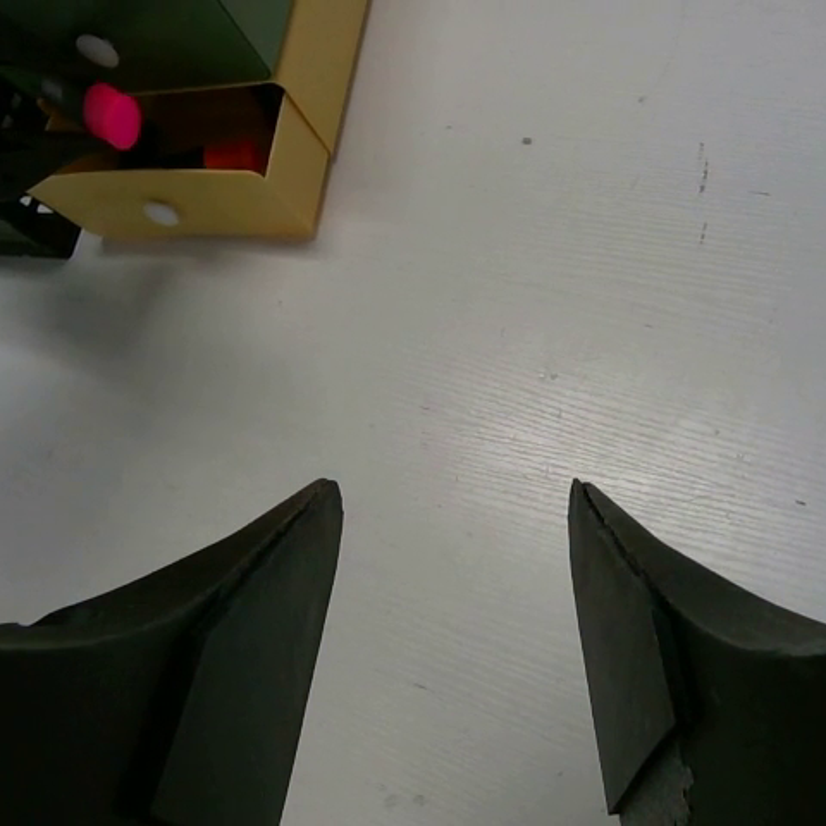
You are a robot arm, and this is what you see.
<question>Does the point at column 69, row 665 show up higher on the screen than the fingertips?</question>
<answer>no</answer>
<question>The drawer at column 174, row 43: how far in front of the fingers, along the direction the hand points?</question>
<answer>31.0 cm</answer>
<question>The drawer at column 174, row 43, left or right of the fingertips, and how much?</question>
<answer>16.5 cm to the left</answer>
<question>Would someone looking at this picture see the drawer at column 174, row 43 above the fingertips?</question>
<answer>yes</answer>
